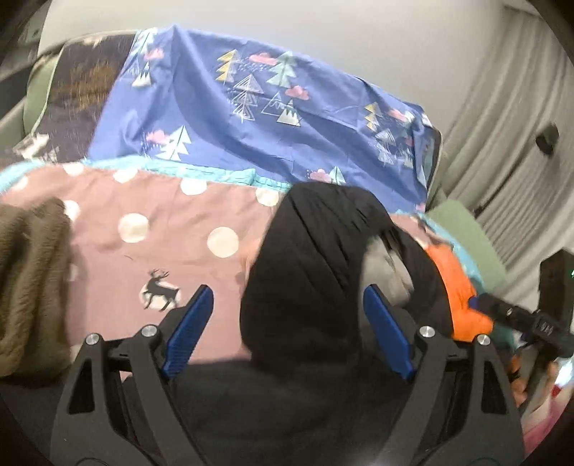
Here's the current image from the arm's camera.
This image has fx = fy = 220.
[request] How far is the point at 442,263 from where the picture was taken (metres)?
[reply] approximately 0.386 m
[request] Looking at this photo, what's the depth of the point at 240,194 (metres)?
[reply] approximately 0.538 m
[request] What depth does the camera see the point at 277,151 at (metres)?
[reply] approximately 0.718 m
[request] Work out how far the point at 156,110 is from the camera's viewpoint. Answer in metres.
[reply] approximately 0.561 m
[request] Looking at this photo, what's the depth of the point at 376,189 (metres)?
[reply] approximately 0.863 m
